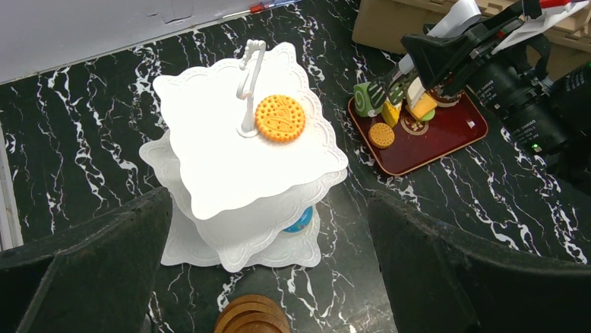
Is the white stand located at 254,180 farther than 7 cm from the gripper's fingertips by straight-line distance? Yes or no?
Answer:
Yes.
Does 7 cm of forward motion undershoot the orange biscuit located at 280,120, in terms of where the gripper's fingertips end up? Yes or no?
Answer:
Yes.
